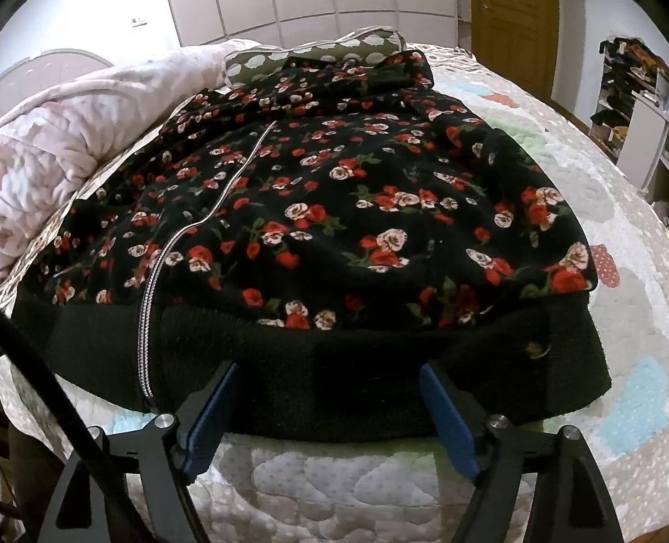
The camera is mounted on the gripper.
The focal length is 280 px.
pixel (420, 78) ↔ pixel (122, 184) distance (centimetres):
41.0
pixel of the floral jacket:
(335, 212)
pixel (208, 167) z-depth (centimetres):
25.1
